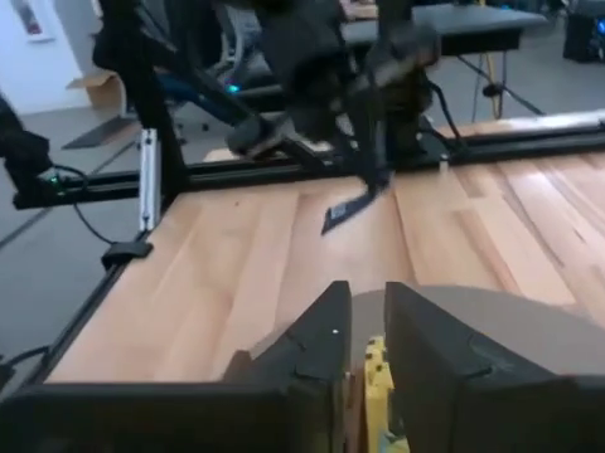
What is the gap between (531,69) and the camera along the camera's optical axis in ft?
13.39

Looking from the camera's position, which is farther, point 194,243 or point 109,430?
point 194,243

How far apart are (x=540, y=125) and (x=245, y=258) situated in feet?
1.84

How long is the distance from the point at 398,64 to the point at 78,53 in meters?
5.49

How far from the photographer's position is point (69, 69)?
15.748 ft

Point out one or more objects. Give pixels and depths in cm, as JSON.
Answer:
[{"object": "yellow sachet", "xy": [376, 376], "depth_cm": 24.2}]

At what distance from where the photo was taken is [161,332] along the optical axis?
398 millimetres

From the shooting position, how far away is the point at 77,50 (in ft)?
15.70

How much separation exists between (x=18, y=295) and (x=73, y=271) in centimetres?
24.3

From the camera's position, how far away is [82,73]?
4875mm

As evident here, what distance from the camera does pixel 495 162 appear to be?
1.952ft

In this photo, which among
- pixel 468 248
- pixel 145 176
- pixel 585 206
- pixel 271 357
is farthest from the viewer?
pixel 145 176

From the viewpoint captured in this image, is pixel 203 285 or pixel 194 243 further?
pixel 194 243

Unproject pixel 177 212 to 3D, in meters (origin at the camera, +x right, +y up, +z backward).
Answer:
(-0.182, 0.021, -0.613)

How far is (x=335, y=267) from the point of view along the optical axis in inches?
17.36

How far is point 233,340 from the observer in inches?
14.72

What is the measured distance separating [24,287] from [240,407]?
240.7 cm

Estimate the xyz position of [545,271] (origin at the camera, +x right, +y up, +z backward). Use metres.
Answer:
(0.238, -0.044, -0.382)
